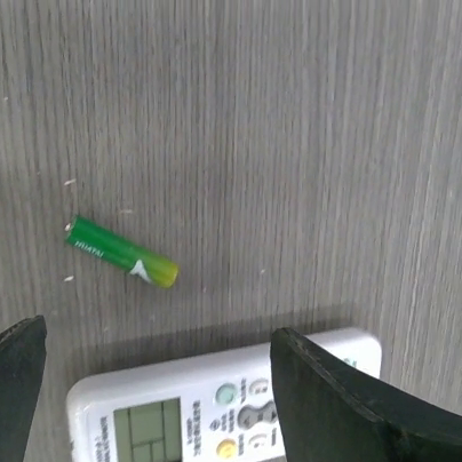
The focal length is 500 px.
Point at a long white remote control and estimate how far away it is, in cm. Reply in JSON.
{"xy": [170, 420], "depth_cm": 18.7}
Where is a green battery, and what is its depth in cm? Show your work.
Position in the image: (93, 239)
Edges: (68, 226), (175, 278)
Apparent size = √((175 - 68)² + (278 - 226)²) = 119 px
True size ≈ 4.5 cm
Distance from the camera = focal length × true size / apparent size = 500 × 4.5 / 119 = 18.9 cm
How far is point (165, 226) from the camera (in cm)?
18.6
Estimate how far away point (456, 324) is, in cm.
24.6
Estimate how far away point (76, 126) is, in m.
0.166
